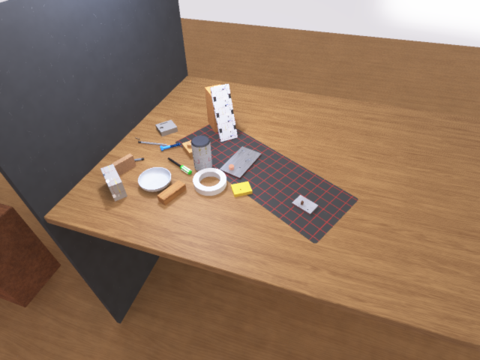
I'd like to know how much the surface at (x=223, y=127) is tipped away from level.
approximately 68°
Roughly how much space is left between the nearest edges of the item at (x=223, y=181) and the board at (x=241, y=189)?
approximately 1.8 centimetres
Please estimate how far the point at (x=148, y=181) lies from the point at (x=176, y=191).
approximately 13.1 centimetres
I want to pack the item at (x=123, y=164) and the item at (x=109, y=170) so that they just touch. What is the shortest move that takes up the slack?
approximately 0.9 centimetres
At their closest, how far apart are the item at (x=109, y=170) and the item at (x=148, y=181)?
approximately 4.8 centimetres
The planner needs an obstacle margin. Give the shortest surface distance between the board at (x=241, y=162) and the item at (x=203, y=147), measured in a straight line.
approximately 3.1 centimetres
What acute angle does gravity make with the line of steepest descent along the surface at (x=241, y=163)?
approximately 89°
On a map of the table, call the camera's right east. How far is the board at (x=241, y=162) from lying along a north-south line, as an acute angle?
approximately 32°
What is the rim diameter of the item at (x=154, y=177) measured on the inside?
approximately 10.7 centimetres
